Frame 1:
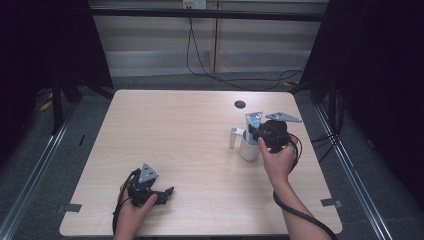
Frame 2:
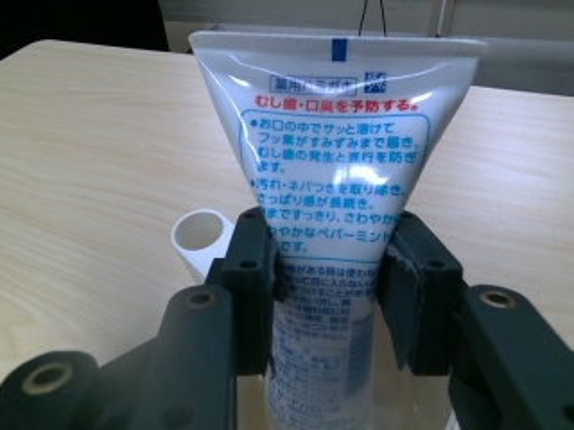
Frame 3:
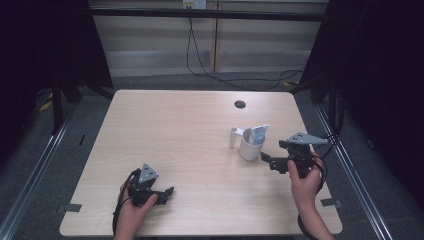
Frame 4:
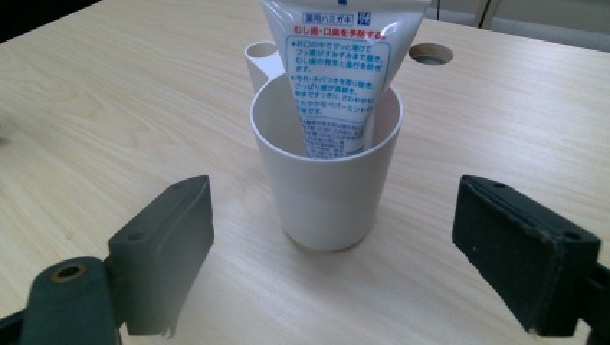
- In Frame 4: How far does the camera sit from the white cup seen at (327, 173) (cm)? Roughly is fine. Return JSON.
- {"result_cm": 14}
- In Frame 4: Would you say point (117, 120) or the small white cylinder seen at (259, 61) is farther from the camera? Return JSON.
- {"result": "point (117, 120)"}
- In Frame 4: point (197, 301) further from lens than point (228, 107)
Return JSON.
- {"result": false}
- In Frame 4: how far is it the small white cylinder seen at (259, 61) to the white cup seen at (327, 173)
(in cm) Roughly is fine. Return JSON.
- {"result_cm": 9}
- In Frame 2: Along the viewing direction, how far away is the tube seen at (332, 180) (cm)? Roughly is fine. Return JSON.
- {"result_cm": 9}
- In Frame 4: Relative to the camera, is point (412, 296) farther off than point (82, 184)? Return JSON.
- {"result": false}
